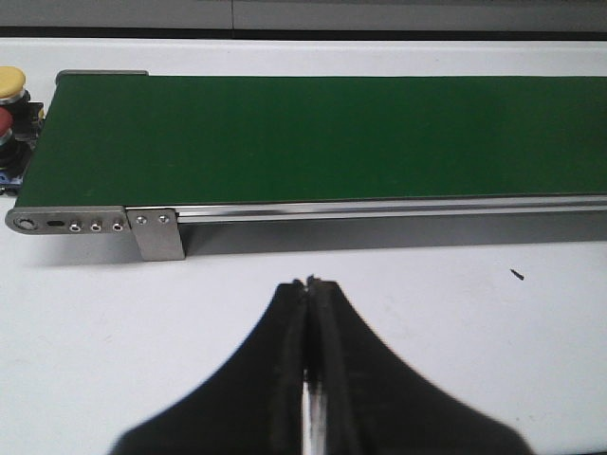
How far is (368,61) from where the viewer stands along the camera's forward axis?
1.937 ft

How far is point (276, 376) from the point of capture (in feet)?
0.24

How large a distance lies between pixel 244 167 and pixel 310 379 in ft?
0.92

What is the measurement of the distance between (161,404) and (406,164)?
0.26 meters

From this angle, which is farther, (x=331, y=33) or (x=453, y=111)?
(x=331, y=33)

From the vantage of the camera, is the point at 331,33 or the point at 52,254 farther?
the point at 331,33

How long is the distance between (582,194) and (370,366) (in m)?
0.37

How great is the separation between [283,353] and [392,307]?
1.044ft

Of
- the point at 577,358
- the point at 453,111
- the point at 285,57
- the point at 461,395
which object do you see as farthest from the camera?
the point at 285,57

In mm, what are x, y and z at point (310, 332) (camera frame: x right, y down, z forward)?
(1, 29, 108)

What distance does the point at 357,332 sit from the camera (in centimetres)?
9.1

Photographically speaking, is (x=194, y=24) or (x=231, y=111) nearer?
(x=231, y=111)

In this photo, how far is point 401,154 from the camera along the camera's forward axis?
1.301ft

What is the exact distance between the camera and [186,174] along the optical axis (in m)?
0.36

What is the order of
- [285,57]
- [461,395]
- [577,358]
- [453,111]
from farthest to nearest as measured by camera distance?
1. [285,57]
2. [453,111]
3. [577,358]
4. [461,395]

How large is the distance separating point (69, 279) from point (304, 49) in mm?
387

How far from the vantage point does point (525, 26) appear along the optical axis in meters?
0.65

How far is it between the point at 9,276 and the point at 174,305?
133mm

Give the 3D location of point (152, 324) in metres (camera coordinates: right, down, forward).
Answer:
(-0.117, 0.091, 0.359)

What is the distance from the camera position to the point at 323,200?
35.9 cm

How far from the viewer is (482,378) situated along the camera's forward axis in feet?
1.17

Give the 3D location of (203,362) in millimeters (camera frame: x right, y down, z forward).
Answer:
(-74, 115, 345)

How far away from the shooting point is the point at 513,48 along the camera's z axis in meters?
0.64
